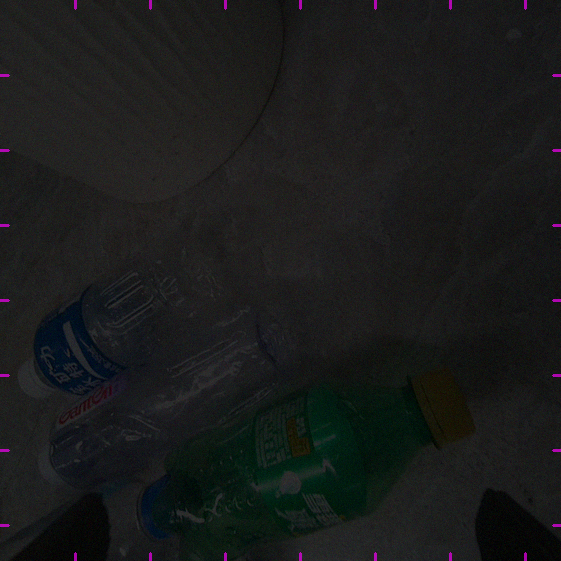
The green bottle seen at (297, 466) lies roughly 77mm from the fingertips.
